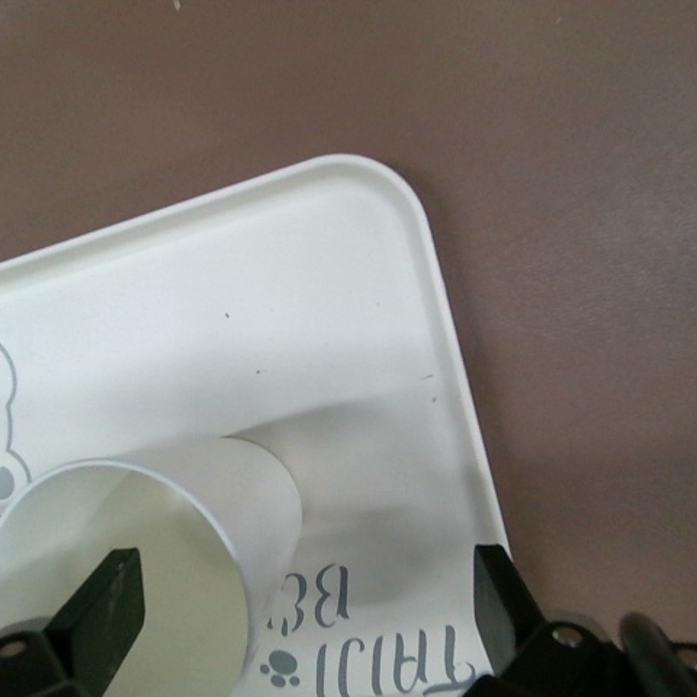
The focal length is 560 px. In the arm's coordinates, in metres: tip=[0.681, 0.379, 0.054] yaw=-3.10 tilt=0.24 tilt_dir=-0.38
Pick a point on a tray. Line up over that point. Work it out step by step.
Tray: at (269, 311)
Going straight down, the gripper lands at: (344, 505)
Error right in the image ~ -0.029 m
Error up in the image ~ 0.074 m
Image right, in the arm's axes = (cos(yaw), sin(yaw)) = (cos(-3.10), sin(-3.10)) = (-0.999, -0.042)
Image up, in the arm's axes = (-sin(yaw), cos(yaw)) = (0.042, -0.999)
Move = error right * image right + error up * image up = -0.029 * (-0.999, -0.042) + 0.074 * (0.042, -0.999) = (0.032, -0.073) m
Target = tip + move = (0.681, 0.379) + (0.032, -0.073) = (0.713, 0.306) m
Distance to move = sqrt(0.032**2 + (-0.073)**2) = 0.080 m
Lined up before the move (within 0.02 m)? 0.080 >= 0.02, so no
